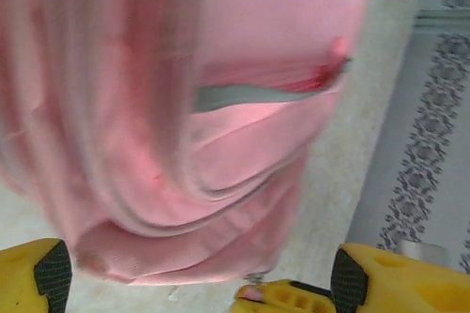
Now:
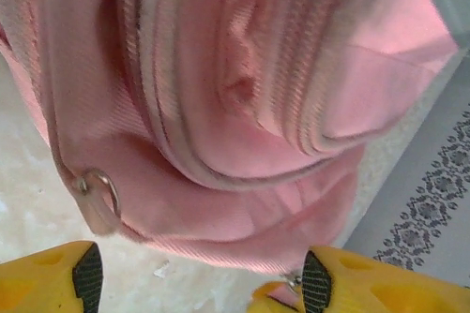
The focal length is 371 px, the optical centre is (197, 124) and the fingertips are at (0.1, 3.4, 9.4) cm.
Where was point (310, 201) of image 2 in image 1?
[258, 218]
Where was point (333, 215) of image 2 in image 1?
[279, 223]
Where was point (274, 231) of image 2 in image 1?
[227, 249]
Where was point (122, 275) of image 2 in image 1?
[141, 306]
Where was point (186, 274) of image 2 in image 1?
[196, 293]
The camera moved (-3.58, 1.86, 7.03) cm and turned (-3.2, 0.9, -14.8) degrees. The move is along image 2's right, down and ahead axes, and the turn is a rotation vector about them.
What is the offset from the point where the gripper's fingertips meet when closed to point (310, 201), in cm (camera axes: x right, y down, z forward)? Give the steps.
Same point in image 1: (258, 218)
Lens distortion: small
Corrected for the turn = (258, 218) rotated by (3.2, -0.9, 14.8) degrees = (228, 208)
Disparity in x = 228 - 310 = -82 px
Pixels from centre = 228 - 197 = 31 px
Depth = (focal length · move right - pixels from centre · move ahead) / disparity = (371 · (-3.58) - 31 · 7.03) / (-82) = (-1328.18 - 217.93) / (-82) = -1546.11 / (-82) = 18.9 cm
Right of the camera = (x - centre x) · depth / focal length = (310 - 197) · 18.9 / 371 = 5.8 cm
Down from the camera = (y - centre y) · depth / focal length = (201 - 124) · 18.9 / 371 = 3.9 cm
From the fingertips = (right, down, depth) - fingertips = (5.8, 3.9, 18.9) - (0.1, 3.4, 9.4) = (5.7, 0.5, 9.5) cm
Between the fingers? no
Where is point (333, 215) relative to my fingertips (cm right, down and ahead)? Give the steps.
Same point in image 1: (279, 223)
Lens distortion: small
Corrected for the turn = (279, 223) rotated by (3.2, -0.9, 14.8) degrees = (247, 218)
Disparity in x = 247 - 333 = -86 px
Pixels from centre = 247 - 197 = 50 px
Depth = (focal length · move right - pixels from centre · move ahead) / disparity = (371 · (-3.58) - 50 · 7.03) / (-86) = (-1328.18 - 351.5) / (-86) = -1679.68 / (-86) = 19.5 cm
Right of the camera = (x - centre x) · depth / focal length = (333 - 197) · 19.5 / 371 = 7.1 cm
Down from the camera = (y - centre y) · depth / focal length = (215 - 124) · 19.5 / 371 = 4.8 cm
From the fingertips = (right, down, depth) - fingertips = (7.1, 4.8, 19.5) - (0.1, 3.4, 9.4) = (7.0, 1.4, 10.1) cm
Between the fingers? no
